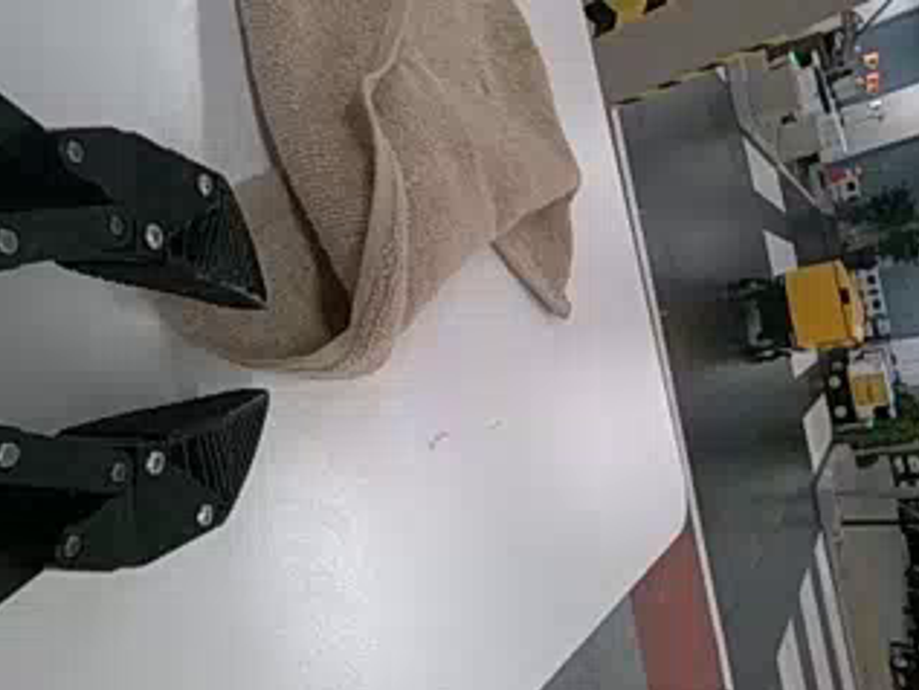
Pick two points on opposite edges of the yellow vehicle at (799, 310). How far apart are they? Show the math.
Actual span ≈ 54.2 cm
Edge pixels: (791, 272), (808, 349)
Span in pixels = sqrt((808 - 791)^2 + (349 - 272)^2) = 79 px
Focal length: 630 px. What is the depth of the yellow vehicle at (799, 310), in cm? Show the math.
Distance = focal length * actual span / span in pixels = 630 * 54.2 / 79 = 432.2 cm
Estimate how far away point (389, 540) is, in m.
0.263
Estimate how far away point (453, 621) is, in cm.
28.4
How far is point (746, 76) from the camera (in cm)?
628.7
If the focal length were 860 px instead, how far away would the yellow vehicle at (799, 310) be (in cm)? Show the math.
Distance = focal length * actual span / span in pixels = 860 * 54.2 / 79 = 590.0 cm
